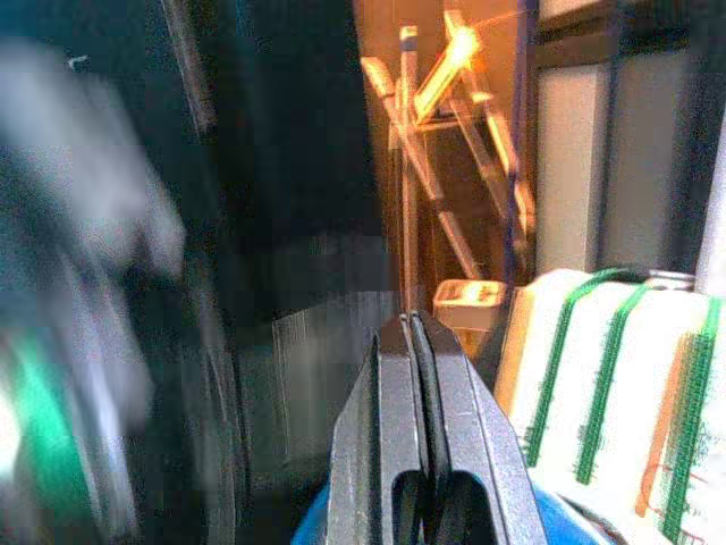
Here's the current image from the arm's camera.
Give me the direct distance from the surface at (648, 462) to the surface at (464, 483). Answer in inches. Roughly is fine. Just the number.
Answer: 13
Work out how far the surface at (551, 38) is from the surface at (379, 340). Answer in inches. Roughly is fine. Just the number.
Answer: 38
If you measured from the camera, how much farther would the surface at (551, 38) be than the surface at (372, 424) (inches)? Roughly is fine. Just the number.
Answer: 32
Which is closest to the camera between the surface at (648, 462) and the surface at (481, 435)?
Answer: surface at (481, 435)
How far into the scene is the surface at (464, 483), counting from the camera (inches)? Roughly is fine. Just the number.
Answer: 3
At what distance from the camera does the surface at (602, 212) appear (inches)? Roughly is fine. Just the number.
Answer: 32
